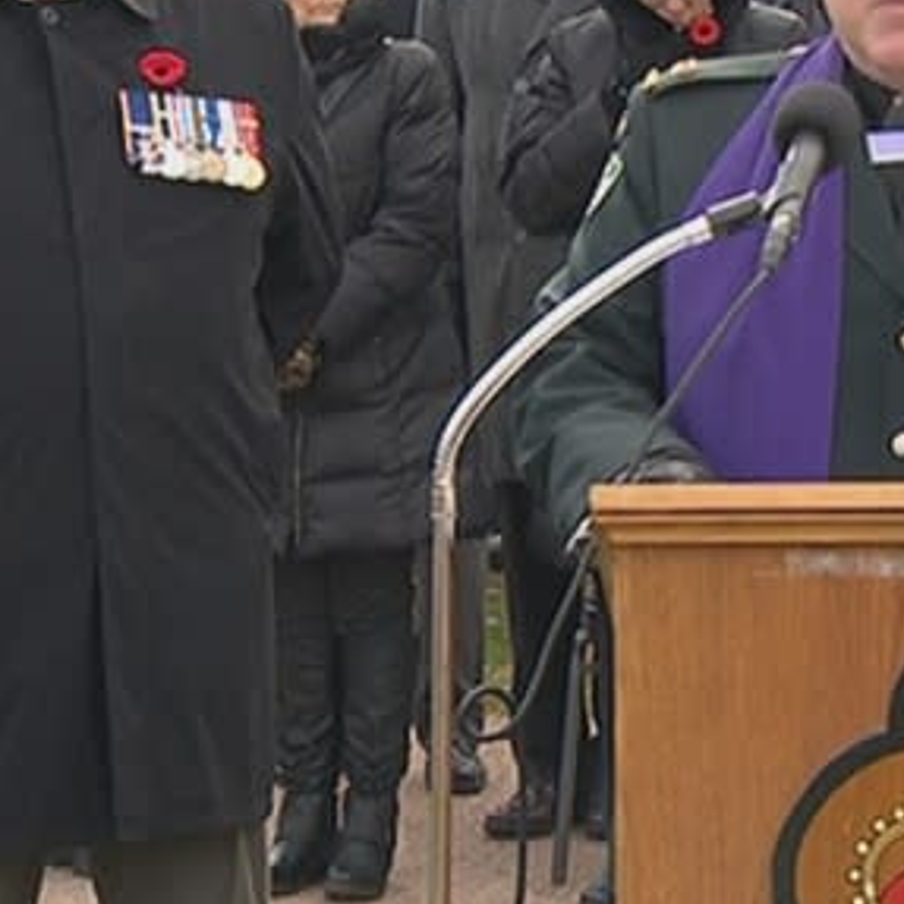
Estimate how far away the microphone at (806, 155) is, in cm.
365.8
